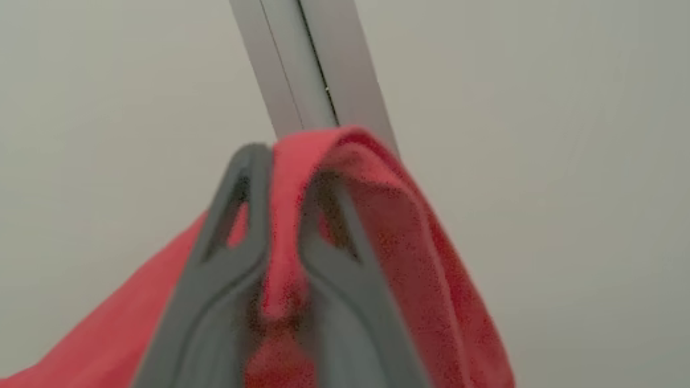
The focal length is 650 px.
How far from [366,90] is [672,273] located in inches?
8.40

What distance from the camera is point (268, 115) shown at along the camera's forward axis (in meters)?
0.415

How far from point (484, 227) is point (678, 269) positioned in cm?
11.5

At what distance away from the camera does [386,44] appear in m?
0.387

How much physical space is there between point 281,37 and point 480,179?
0.151 metres

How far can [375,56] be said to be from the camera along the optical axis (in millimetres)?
391

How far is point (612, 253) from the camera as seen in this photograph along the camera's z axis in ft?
1.353

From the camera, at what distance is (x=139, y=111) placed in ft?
1.400

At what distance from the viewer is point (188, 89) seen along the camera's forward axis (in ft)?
1.362

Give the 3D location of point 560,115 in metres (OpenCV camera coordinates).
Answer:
(0.124, -0.046, 0.386)

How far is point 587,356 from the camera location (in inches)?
17.36

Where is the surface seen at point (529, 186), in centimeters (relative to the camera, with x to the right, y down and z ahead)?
(11.0, -0.6, 40.5)

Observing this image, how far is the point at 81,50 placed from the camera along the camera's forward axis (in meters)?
0.416

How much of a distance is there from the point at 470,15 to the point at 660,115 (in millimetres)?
120

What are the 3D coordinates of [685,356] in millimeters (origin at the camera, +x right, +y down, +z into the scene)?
(209, 100, 429)

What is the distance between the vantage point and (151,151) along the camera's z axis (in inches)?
17.18

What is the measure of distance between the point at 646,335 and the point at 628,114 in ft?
0.472
